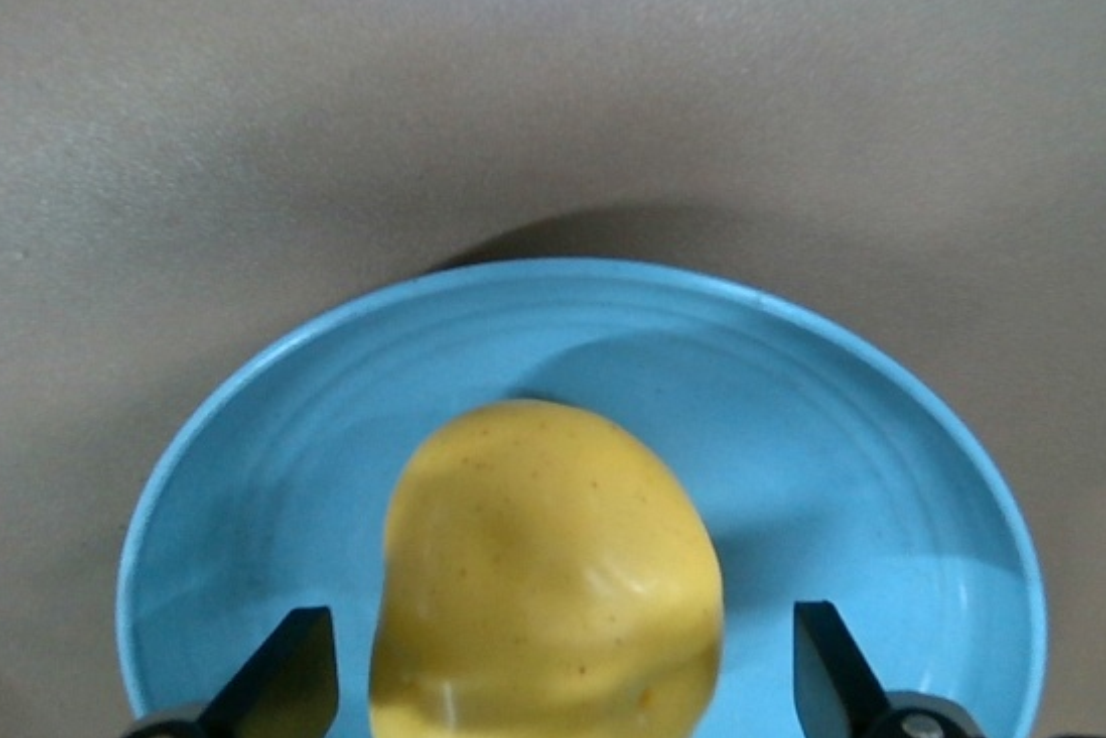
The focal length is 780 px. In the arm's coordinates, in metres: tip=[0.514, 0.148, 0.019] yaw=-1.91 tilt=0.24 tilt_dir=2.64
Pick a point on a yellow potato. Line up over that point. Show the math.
Yellow potato: pixel (548, 607)
Where the gripper would land: (566, 621)
Gap right in the picture ≈ 0.001 m
Gap up in the picture ≈ 0.026 m
Picture right, in the arm's axes = (cos(yaw), sin(yaw)) = (cos(-1.91), sin(-1.91)) = (-0.333, -0.943)
Picture up, in the arm's axes = (-sin(yaw), cos(yaw)) = (0.943, -0.333)
Move = gap right × picture right + gap up × picture up = 0.001 × (-0.333, -0.943) + 0.026 × (0.943, -0.333) = (0.024, -0.010) m
Goal = tip + move = (0.514, 0.148) + (0.024, -0.010) = (0.538, 0.138) m
Length of the move = √(0.024² + (-0.010)²) = 0.026 m
Lined up already (within 0.02 m)? 0.026 ≥ 0.02, so no
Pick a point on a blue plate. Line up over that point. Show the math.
Blue plate: pixel (875, 458)
Where the gripper would land: (566, 621)
Gap right in the picture ≈ 0.066 m
Gap up in the picture ≈ 0.031 m
Picture right, in the arm's axes = (cos(yaw), sin(yaw)) = (cos(-1.91), sin(-1.91)) = (-0.333, -0.943)
Picture up, in the arm's axes = (-sin(yaw), cos(yaw)) = (0.943, -0.333)
Move = gap right × picture right + gap up × picture up = 0.066 × (-0.333, -0.943) + 0.031 × (0.943, -0.333) = (0.007, -0.073) m
Goal = tip + move = (0.514, 0.148) + (0.007, -0.073) = (0.521, 0.075) m
Length of the move = √(0.007² + (-0.073)²) = 0.073 m
Lined up already (within 0.02 m)? 0.073 ≥ 0.02, so no
